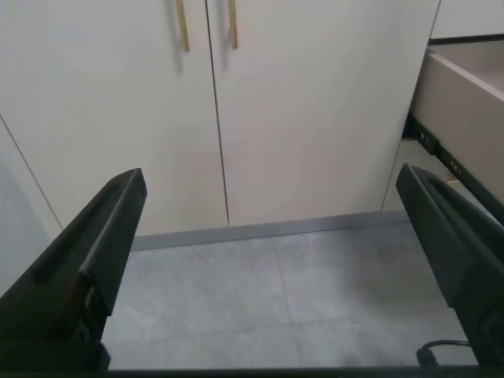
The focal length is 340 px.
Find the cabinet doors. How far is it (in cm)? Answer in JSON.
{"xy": [208, 104], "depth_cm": 63.4}
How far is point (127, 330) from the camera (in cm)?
80.7
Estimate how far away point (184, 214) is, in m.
0.824
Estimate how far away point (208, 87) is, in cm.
61.2
